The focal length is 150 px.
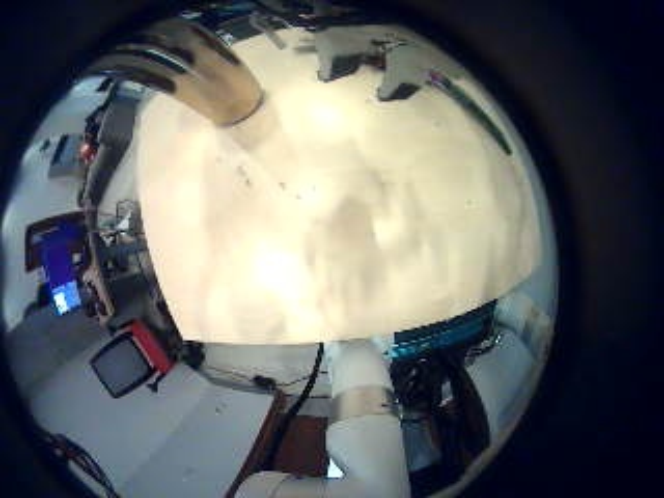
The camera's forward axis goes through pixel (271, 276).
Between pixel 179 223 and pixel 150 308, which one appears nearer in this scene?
pixel 179 223

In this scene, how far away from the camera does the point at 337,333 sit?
232 mm

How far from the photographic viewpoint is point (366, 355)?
20.4cm

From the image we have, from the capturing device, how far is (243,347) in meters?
1.239

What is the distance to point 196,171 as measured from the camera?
0.227m

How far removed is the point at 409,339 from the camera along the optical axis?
239 mm

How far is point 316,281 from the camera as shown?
0.722 feet

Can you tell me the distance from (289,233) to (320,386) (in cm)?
144.4

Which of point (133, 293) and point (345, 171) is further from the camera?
point (133, 293)

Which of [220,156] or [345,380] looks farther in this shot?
[220,156]

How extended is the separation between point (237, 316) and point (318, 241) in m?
0.196

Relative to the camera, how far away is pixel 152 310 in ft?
4.762

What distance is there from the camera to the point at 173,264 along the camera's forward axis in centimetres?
30.2

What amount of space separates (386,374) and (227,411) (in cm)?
160.2

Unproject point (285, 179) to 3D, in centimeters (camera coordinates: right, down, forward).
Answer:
(1.6, -13.4, 19.3)

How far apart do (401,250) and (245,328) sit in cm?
28.9

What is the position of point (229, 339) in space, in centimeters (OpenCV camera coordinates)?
(-9.4, 13.5, 30.9)

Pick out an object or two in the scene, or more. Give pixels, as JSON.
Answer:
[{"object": "vase", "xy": [208, 84]}]
